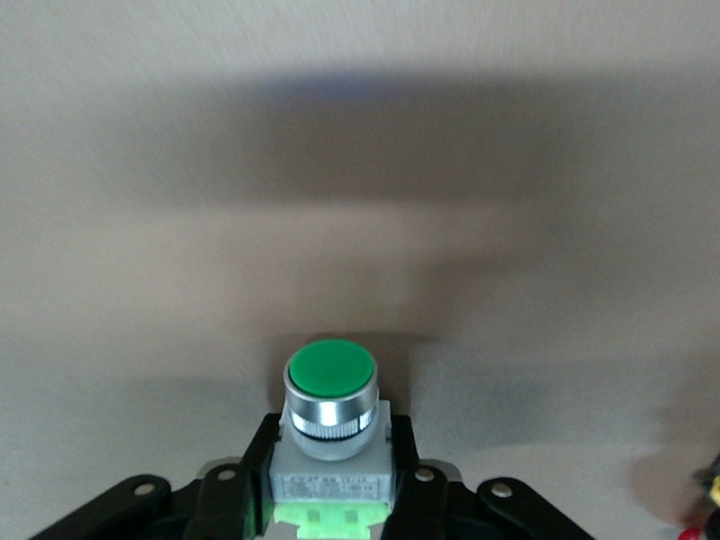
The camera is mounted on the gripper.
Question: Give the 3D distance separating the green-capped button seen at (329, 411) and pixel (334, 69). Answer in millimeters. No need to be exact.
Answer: The distance separating the green-capped button seen at (329, 411) and pixel (334, 69) is roughly 88 millimeters.

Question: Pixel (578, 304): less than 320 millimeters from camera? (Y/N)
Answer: Y

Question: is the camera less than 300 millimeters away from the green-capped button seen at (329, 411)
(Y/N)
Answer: Y

